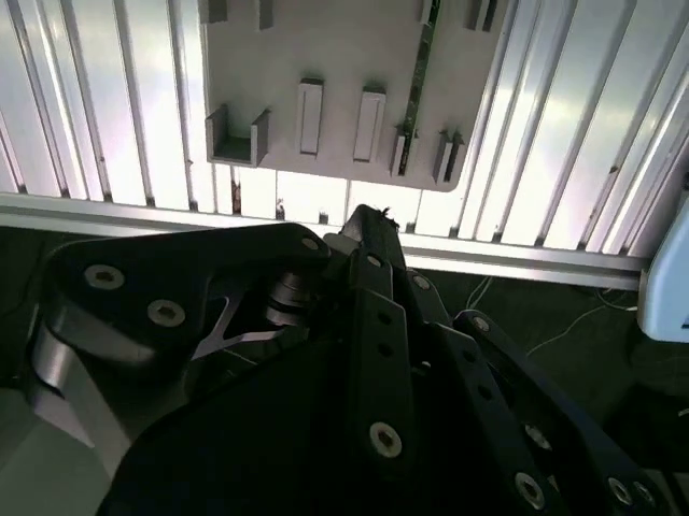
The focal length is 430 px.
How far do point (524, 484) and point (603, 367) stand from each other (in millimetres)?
1830

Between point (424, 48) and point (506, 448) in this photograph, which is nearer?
point (506, 448)

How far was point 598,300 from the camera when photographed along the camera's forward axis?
1419 mm

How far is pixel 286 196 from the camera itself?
0.376m

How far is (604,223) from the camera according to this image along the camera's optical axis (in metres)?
0.373

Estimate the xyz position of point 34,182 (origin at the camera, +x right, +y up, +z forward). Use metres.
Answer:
(-0.277, 0.066, 0.380)

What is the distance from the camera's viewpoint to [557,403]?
0.097 metres

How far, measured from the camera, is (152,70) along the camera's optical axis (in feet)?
1.067

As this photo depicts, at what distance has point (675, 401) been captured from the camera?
65.65 inches

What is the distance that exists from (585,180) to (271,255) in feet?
1.119

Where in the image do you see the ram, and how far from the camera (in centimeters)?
(419,87), 30.2 centimeters

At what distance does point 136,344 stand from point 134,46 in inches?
12.95

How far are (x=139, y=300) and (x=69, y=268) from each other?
0.013 metres

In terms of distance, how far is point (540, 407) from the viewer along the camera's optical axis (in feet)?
0.323

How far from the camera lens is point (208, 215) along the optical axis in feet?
1.277

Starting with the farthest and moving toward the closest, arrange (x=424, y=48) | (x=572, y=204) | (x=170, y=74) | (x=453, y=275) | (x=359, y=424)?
(x=453, y=275) → (x=572, y=204) → (x=170, y=74) → (x=424, y=48) → (x=359, y=424)

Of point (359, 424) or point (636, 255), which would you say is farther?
point (636, 255)

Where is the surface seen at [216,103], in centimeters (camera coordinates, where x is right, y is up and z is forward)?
(-9.8, 11.9, 33.1)
